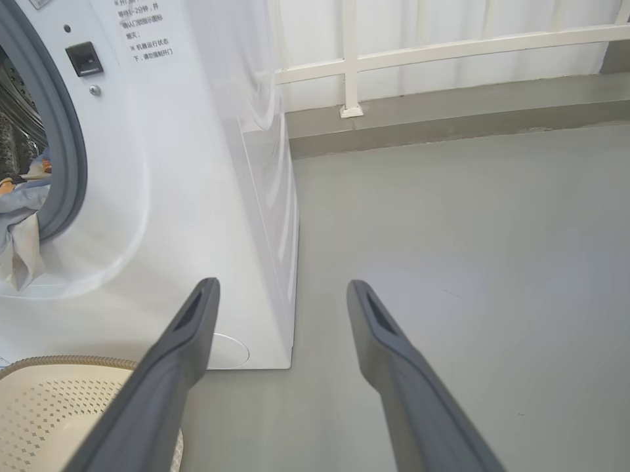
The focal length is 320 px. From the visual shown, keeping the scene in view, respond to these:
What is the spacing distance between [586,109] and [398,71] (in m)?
0.522

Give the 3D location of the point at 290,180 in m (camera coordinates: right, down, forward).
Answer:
(-0.049, -0.112, 0.646)

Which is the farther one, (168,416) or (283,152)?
(283,152)

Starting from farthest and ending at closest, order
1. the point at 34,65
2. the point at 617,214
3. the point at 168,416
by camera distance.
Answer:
1. the point at 617,214
2. the point at 34,65
3. the point at 168,416

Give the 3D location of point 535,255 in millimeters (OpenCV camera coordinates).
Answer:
(401, 37, 629)

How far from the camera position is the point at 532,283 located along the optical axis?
1.915 ft

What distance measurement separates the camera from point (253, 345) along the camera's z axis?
44.6cm

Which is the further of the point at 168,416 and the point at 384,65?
the point at 384,65

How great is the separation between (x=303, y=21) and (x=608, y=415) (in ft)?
3.305

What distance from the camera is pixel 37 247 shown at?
1.031 feet

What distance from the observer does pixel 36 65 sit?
0.213 metres

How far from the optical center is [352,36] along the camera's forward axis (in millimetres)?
870

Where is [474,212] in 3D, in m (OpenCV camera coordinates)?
(0.343, -0.051, 0.738)

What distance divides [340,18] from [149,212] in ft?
2.760

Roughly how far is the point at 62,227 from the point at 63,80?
0.173 meters

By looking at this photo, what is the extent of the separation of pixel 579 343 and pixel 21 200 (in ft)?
2.455

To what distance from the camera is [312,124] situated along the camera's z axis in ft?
3.347

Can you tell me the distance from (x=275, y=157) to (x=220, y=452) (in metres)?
0.423

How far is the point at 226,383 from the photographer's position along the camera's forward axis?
497 mm

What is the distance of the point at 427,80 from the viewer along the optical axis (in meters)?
1.072

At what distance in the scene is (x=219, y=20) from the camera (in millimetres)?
236

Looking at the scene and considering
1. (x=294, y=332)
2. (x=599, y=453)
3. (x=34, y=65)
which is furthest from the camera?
(x=294, y=332)

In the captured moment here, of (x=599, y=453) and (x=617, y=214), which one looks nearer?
(x=599, y=453)
